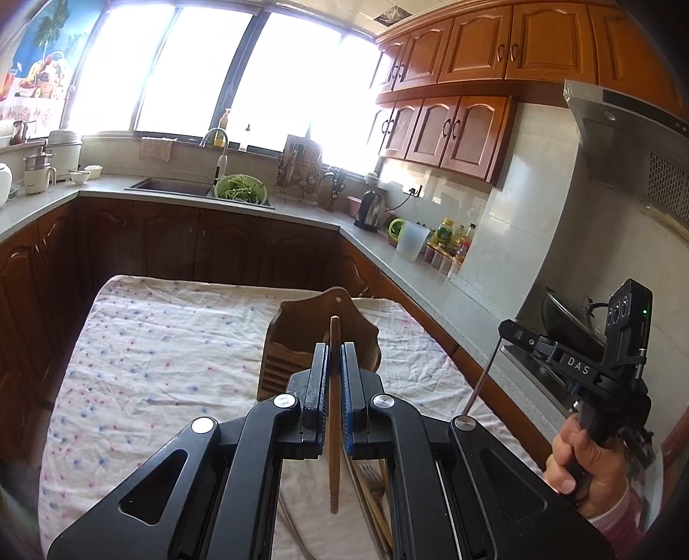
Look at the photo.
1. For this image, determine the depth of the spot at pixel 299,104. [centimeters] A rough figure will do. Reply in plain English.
From where the picture was taken, the spot at pixel 299,104 is about 164 centimeters away.
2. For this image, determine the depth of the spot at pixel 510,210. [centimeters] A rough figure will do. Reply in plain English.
From where the picture was taken, the spot at pixel 510,210 is about 83 centimeters away.
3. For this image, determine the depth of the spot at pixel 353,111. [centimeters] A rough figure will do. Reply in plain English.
From where the picture was taken, the spot at pixel 353,111 is about 179 centimeters away.
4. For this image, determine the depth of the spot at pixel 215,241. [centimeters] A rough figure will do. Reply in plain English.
From where the picture was taken, the spot at pixel 215,241 is about 121 centimeters away.
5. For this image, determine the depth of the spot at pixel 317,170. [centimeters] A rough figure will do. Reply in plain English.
From where the picture was taken, the spot at pixel 317,170 is about 158 centimeters away.
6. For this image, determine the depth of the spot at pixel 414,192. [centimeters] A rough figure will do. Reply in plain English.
From where the picture was taken, the spot at pixel 414,192 is about 170 centimeters away.
